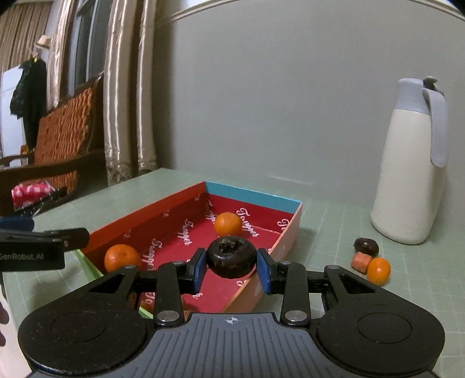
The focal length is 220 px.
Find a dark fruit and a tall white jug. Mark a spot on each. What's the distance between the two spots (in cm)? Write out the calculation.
Dark fruit: at (231, 256), depth ≈ 11.4 cm
Tall white jug: at (412, 177), depth ≈ 23.7 cm
Offset across the image ≈ 27.4 cm
Depth offset = 23.7 - 11.4 = 12.3 cm
Distance = √(offset across the image² + depth offset²) = √(27.4² + 12.3²) = 30.0 cm
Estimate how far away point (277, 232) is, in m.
0.316
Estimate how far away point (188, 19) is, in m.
0.510
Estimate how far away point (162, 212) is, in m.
0.288
